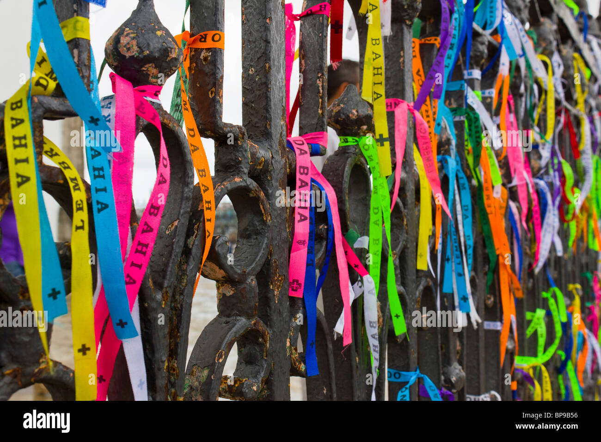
How far apart, point to point, are the turquoise ribbon at <46, 240> and the green ribbon at <377, 232>?
0.383 m
